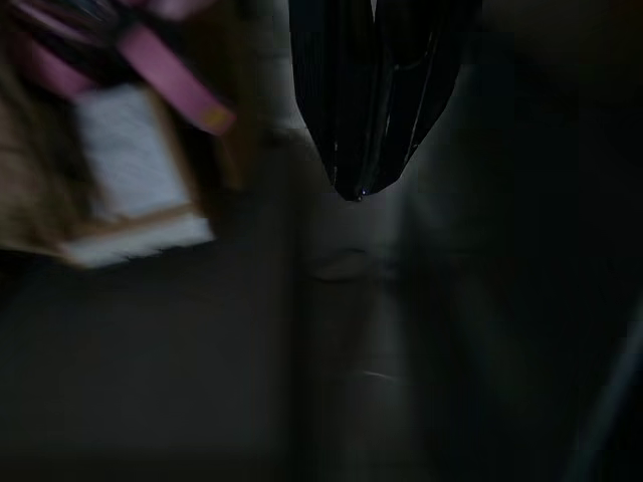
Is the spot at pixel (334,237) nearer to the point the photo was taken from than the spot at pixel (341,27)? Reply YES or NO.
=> NO
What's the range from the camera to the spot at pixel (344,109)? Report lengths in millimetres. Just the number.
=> 78
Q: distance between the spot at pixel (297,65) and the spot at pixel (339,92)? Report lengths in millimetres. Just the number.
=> 10
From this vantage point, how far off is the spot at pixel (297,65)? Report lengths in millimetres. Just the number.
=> 76
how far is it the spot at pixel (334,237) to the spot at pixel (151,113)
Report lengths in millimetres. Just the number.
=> 432
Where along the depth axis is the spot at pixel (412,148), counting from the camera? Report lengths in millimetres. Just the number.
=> 88
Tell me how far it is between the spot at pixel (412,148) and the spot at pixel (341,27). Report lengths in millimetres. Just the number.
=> 31
